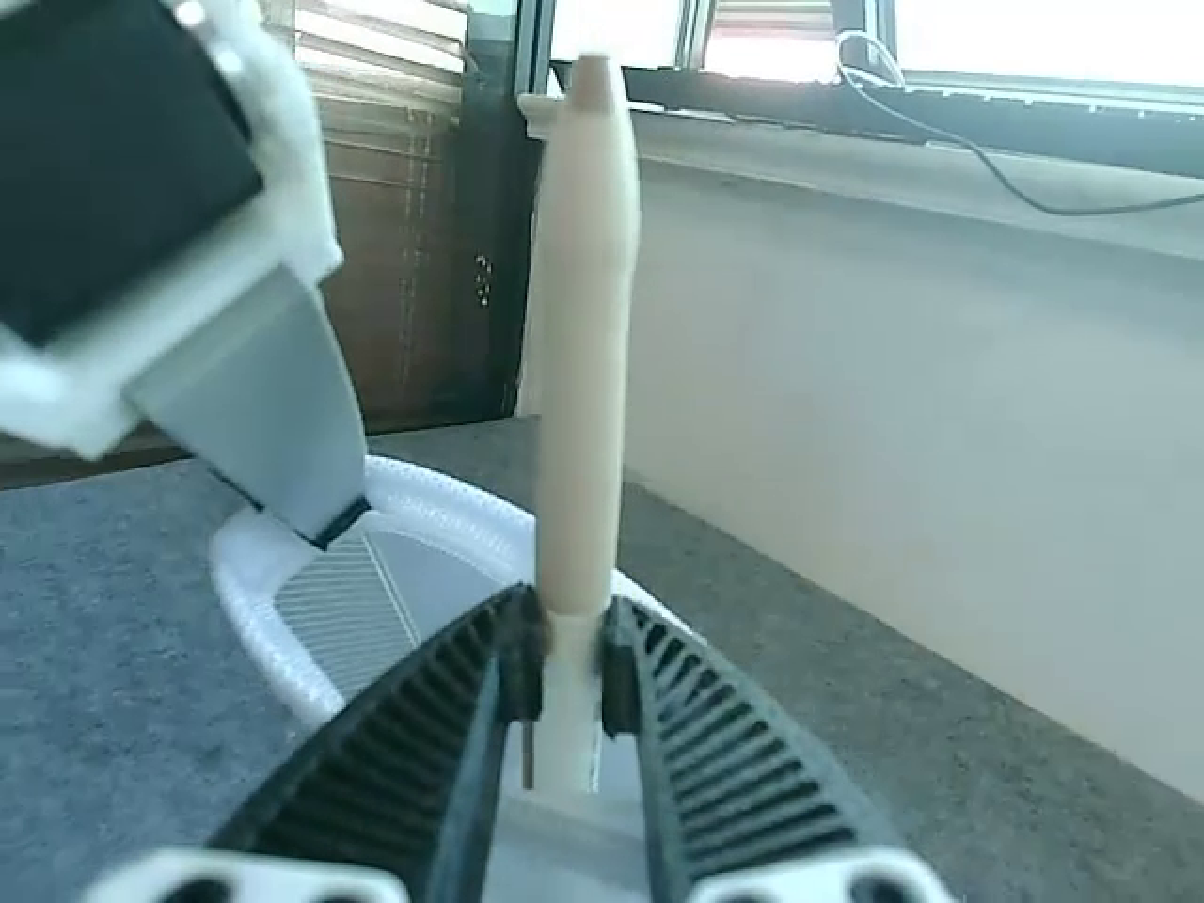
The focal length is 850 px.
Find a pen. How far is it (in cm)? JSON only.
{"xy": [580, 320], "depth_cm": 10.3}
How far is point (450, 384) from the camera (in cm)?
73.8
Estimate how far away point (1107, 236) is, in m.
0.363
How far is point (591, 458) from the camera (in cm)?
11.2
